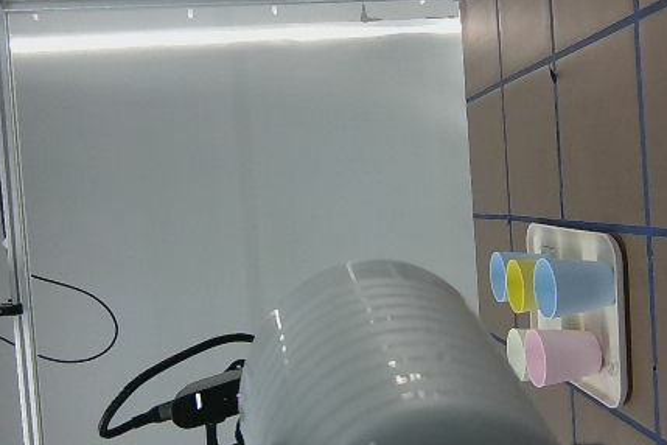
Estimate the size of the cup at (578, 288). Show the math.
Actual size ≈ 10.2 cm
Edges: (534, 288), (614, 288)
Size in the image = 614 − 534 = 80 px
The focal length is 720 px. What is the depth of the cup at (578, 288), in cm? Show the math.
Depth = focal length × actual size / size in the image = 720 × 10.2 / 80 = 91.8 cm
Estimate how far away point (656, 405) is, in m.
0.819
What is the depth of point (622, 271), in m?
0.873
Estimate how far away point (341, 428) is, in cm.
12.6
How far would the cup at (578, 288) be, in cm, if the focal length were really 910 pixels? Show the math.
Depth = focal length × actual size / size in the image = 910 × 10.2 / 80 = 116.0 cm
